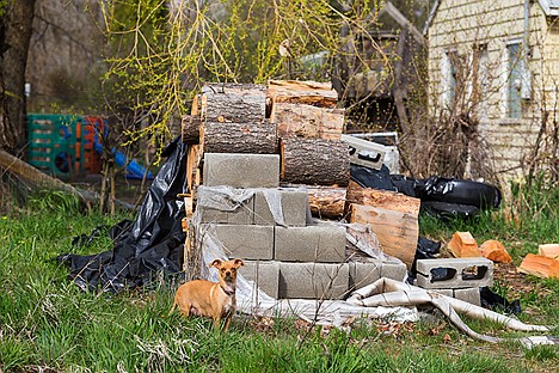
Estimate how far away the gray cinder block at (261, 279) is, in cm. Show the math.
Edges: (239, 272), (279, 272)
Actual size ≈ 29.6 cm
Size in the image = 279 − 239 = 40 px
Focal length ≈ 1640 px
Distance from the camera = focal length × actual size / size in the image = 1640 × 29.6 / 40 = 1213.6 cm
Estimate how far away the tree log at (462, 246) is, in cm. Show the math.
Edges: (447, 246), (478, 246)
Actual size ≈ 32.1 cm
Size in the image = 478 − 447 = 31 px
Distance from the camera = focal length × actual size / size in the image = 1640 × 32.1 / 31 = 1698.2 cm
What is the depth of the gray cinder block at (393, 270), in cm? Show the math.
Edges: (380, 267), (407, 273)
Actual size ≈ 22.2 cm
Size in the image = √((407 − 380)² + (273 − 267)²) = 28 px
Distance from the camera = focal length × actual size / size in the image = 1640 × 22.2 / 28 = 1300.3 cm
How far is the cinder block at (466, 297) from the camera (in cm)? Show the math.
Edges: (454, 296), (480, 296)
Actual size ≈ 21.2 cm
Size in the image = 480 − 454 = 26 px
Distance from the camera = focal length × actual size / size in the image = 1640 × 21.2 / 26 = 1337.2 cm
